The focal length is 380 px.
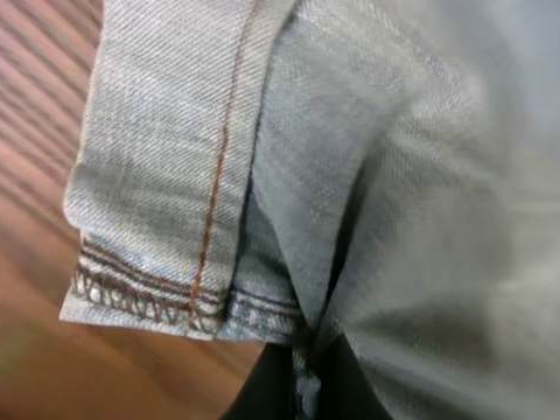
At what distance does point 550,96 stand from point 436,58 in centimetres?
4.3

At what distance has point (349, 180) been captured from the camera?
120mm

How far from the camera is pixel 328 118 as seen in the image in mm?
114

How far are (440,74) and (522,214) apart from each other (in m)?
0.065

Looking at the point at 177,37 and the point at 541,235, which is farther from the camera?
the point at 541,235

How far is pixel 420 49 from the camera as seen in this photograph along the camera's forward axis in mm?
107

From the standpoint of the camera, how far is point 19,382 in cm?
17.7

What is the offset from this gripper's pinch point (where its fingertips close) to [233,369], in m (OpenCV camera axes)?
(-0.027, 0.037, 0.076)

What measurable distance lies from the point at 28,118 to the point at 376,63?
0.109 meters

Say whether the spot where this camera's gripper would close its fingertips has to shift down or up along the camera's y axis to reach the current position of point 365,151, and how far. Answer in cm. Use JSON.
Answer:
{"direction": "up", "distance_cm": 5.3}

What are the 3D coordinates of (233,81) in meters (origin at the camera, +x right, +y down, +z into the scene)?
(-0.013, -0.037, 0.110)

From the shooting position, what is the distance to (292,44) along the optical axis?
10.8 centimetres

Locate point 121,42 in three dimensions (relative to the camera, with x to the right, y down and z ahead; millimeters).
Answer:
(-44, -46, 108)

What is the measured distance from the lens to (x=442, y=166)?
122mm

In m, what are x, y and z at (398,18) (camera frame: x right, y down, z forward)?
(0.033, -0.054, 0.103)

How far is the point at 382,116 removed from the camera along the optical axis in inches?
4.51

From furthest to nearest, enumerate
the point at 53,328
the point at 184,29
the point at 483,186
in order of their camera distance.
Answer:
the point at 53,328, the point at 483,186, the point at 184,29

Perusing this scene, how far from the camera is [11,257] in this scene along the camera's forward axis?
0.484 feet

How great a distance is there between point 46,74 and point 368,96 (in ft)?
0.317

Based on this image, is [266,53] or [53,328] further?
[53,328]

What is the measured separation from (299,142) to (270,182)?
15mm

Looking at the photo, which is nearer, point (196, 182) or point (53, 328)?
point (196, 182)

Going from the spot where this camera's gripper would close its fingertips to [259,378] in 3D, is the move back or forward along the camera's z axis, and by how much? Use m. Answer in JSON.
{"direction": "back", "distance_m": 0.028}

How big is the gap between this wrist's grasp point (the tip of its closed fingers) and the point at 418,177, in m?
0.066

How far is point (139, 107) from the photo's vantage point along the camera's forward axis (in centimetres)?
11.3

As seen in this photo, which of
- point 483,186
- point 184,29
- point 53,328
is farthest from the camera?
point 53,328

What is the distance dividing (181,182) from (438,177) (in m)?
0.083
